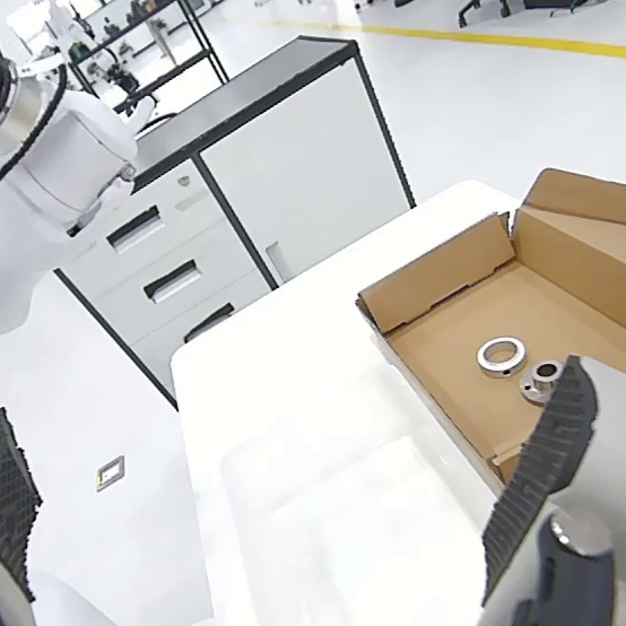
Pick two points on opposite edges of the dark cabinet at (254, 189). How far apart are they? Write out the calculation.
Physical size ~ 71.4 cm
Edges: (96, 317), (375, 93)
Apparent size = sqrt((375 - 96)**2 + (317 - 93)**2) = 358 px
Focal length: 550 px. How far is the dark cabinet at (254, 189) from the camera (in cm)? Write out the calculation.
Depth = focal length * physical size / apparent size = 550 * 71.4 / 358 = 109.7 cm
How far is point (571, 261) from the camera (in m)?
0.596
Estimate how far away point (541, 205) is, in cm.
66.5
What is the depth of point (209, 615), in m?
1.284
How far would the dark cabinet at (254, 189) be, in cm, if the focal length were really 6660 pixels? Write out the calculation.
Depth = focal length * physical size / apparent size = 6660 * 71.4 / 358 = 1328.3 cm
